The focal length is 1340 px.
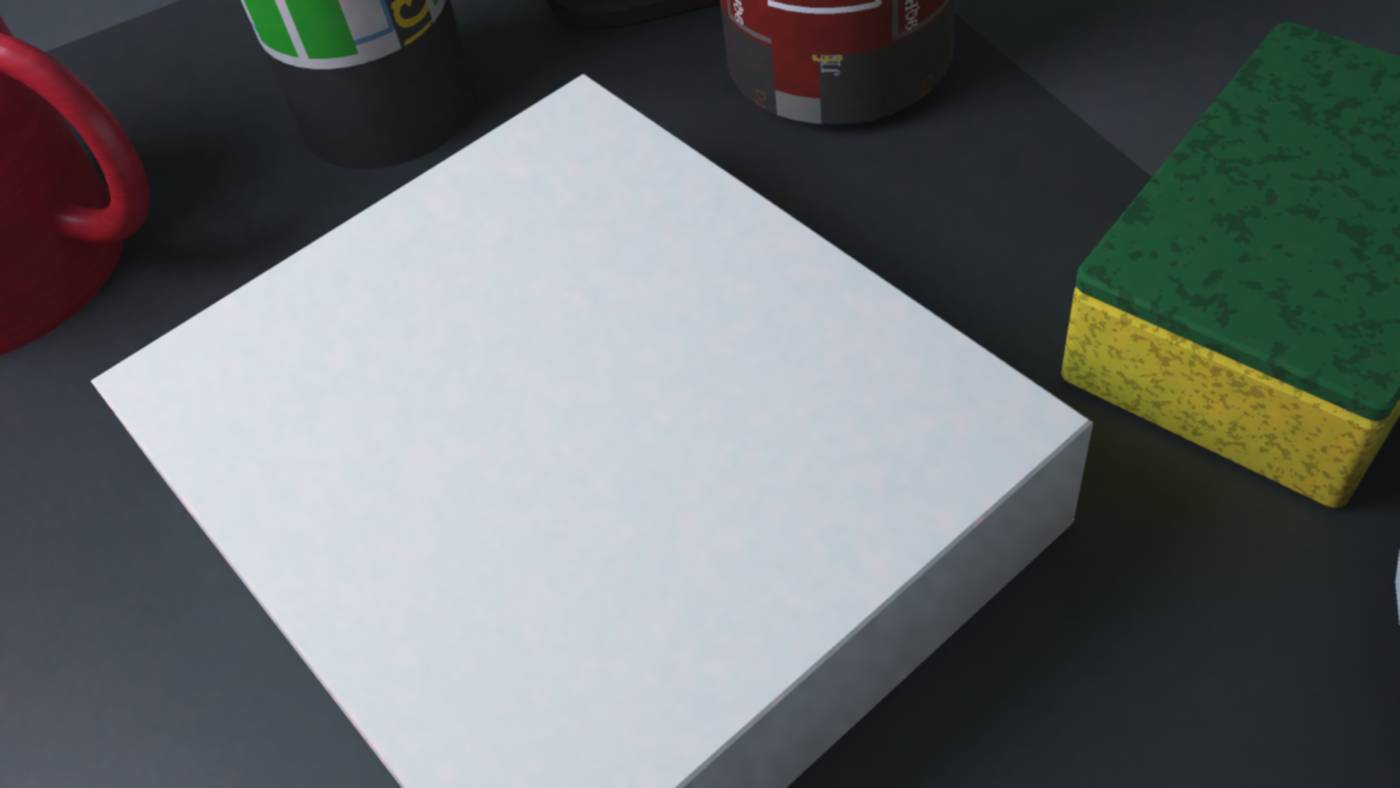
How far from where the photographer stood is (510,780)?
0.824 feet

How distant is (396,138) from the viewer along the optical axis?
0.422 m

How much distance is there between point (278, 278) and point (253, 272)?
6.9 cm

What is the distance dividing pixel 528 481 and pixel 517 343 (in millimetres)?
41

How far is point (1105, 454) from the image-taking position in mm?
331

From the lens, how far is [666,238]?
0.336 meters

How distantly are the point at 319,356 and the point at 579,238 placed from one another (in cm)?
7.1

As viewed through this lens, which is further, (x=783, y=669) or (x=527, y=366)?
(x=527, y=366)

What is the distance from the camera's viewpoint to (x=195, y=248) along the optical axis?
1.363 feet

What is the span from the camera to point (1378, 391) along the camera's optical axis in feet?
0.935

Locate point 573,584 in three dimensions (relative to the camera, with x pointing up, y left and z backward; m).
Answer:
(-0.039, 0.026, -0.276)

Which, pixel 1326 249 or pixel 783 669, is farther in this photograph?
pixel 1326 249

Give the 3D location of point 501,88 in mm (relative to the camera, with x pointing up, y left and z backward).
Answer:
(103, 67, -448)

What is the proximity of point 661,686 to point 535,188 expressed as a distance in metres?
0.150

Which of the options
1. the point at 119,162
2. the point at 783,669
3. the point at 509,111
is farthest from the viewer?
the point at 509,111

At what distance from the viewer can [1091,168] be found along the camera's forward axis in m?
0.394

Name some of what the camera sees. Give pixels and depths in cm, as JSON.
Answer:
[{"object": "box", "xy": [599, 465], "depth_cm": 29.5}]

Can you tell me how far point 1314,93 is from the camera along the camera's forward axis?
0.344 metres
